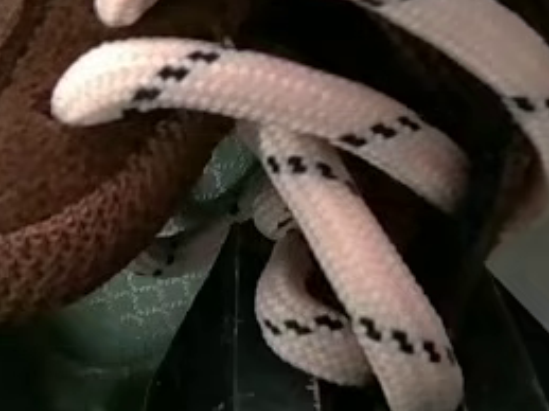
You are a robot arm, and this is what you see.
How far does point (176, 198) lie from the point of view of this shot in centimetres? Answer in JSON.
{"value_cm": 6.8}
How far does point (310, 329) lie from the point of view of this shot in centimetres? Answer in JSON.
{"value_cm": 6.5}
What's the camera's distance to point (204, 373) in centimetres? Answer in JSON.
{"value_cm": 6.6}
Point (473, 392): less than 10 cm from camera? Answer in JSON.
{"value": true}
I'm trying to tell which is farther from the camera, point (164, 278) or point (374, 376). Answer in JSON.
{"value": "point (164, 278)"}
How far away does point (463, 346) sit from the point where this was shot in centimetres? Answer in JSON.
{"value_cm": 6.7}
